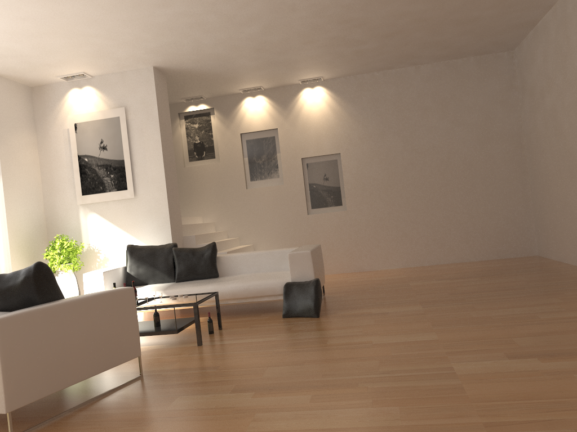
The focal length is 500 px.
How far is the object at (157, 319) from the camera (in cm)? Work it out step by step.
Edge pixels: (155, 309), (158, 327)
Actual size ≈ 19.8 cm
Size in pixels = √((158 - 155)² + (327 - 309)²) = 18 px
Depth = focal length × actual size / size in pixels = 500 × 19.8 / 18 = 550.0 cm
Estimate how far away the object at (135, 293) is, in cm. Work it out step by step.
Edge pixels: (131, 280), (137, 303)
Actual size ≈ 25.7 cm
Size in pixels = √((137 - 131)² + (303 - 280)²) = 24 px
Depth = focal length × actual size / size in pixels = 500 × 25.7 / 24 = 535.4 cm
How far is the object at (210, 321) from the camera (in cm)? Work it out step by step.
Edge pixels: (209, 311), (211, 334)
Actual size ≈ 24.6 cm
Size in pixels = √((211 - 209)² + (334 - 311)²) = 23 px
Depth = focal length × actual size / size in pixels = 500 × 24.6 / 23 = 534.8 cm
